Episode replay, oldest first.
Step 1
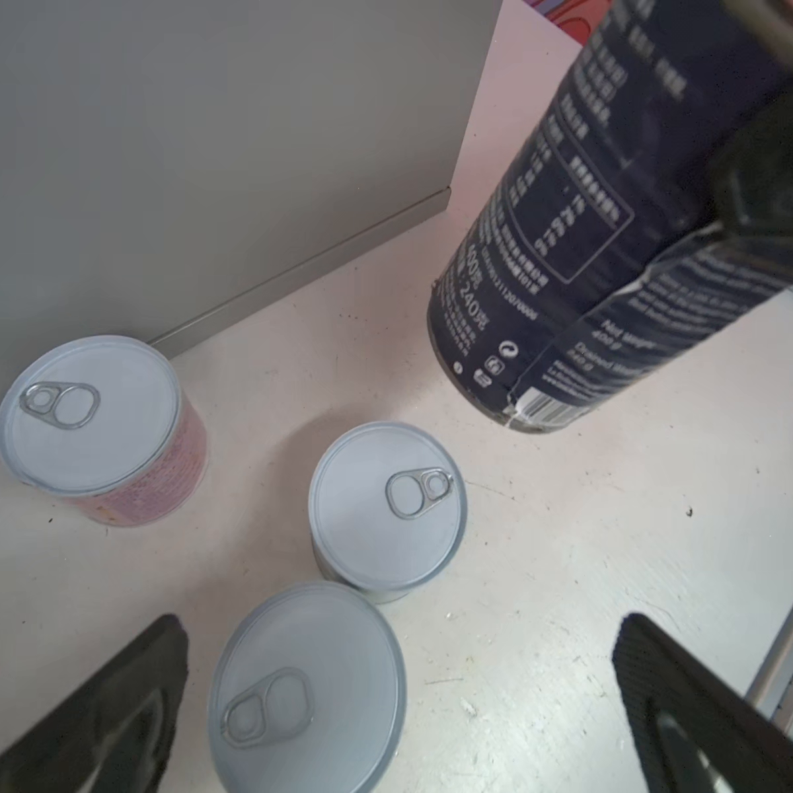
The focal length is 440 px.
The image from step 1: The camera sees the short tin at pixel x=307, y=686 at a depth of 171 mm.
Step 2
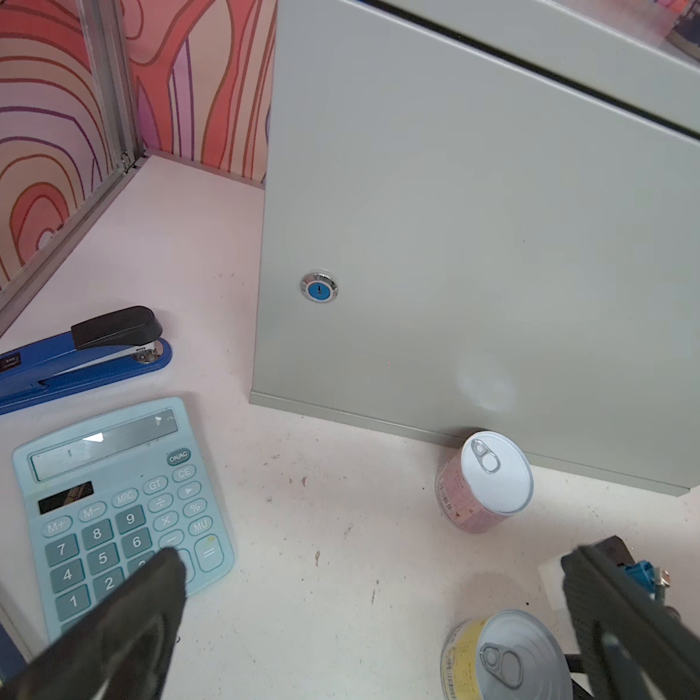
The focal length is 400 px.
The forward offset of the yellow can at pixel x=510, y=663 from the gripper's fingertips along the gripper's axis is 95 mm.
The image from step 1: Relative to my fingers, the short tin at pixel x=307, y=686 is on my left.
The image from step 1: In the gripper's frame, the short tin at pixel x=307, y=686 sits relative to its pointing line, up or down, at 85 mm down.
